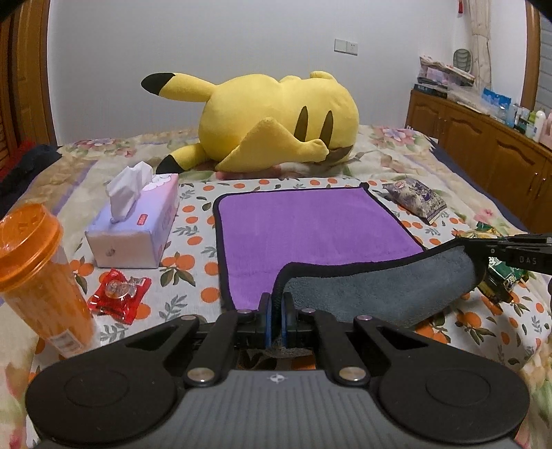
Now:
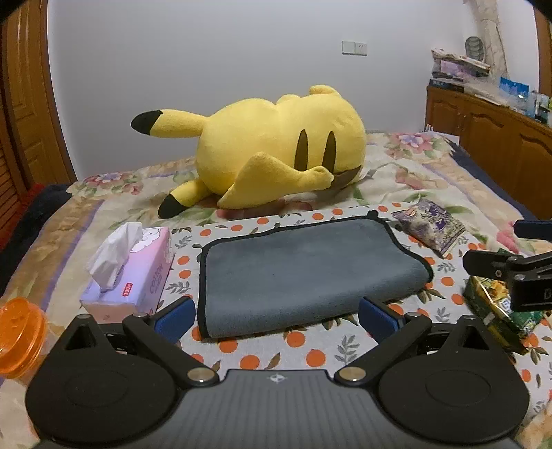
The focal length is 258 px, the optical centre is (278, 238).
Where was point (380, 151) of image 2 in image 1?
[365, 139]
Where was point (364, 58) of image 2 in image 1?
[354, 57]
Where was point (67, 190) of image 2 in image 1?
[58, 150]
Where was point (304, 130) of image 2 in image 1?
[305, 107]
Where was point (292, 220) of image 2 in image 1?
[291, 183]
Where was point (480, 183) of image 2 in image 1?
[457, 176]
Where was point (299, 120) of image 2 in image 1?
[301, 97]
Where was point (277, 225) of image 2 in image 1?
[277, 186]
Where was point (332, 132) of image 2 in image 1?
[330, 111]
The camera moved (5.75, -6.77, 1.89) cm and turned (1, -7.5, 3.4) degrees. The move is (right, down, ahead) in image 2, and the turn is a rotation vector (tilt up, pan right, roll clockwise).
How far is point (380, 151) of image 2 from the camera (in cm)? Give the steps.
In image 1: (365, 139)
Lens distortion: too large to triangulate
Depth ≈ 77.5 cm
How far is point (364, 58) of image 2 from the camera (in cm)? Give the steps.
In image 1: (354, 57)
Lens distortion: too large to triangulate
Depth ≈ 126.0 cm
